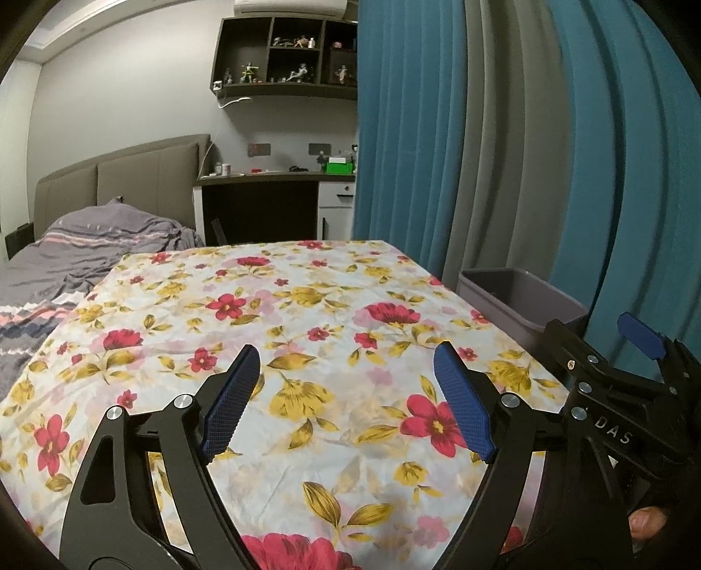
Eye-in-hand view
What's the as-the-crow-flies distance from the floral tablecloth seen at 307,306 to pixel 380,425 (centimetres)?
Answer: approx 23.8 cm
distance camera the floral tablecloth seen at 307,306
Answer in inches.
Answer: Estimated at 16.6 in.
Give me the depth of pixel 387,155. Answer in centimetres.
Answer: About 106.3 cm.
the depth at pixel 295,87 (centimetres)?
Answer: 141.2 cm.
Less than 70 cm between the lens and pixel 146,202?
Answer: no
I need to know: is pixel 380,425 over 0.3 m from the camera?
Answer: no
